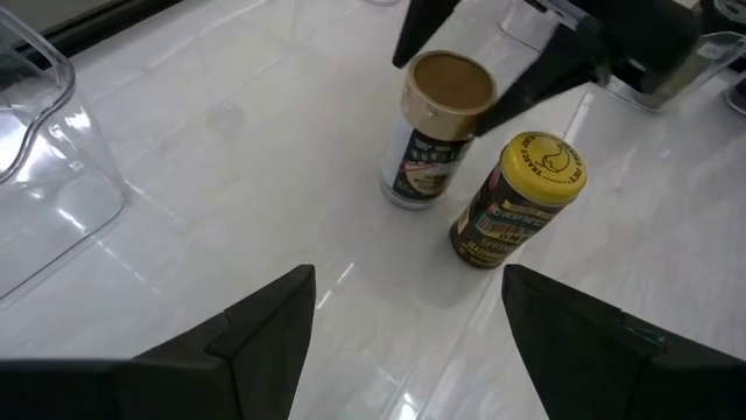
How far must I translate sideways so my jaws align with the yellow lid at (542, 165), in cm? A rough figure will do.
8 centimetres to the right
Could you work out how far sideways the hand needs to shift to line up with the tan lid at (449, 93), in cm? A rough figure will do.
3 centimetres to the right
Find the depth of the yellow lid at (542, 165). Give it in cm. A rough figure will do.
~21 centimetres
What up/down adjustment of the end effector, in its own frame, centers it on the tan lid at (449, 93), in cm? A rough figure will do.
5 centimetres up
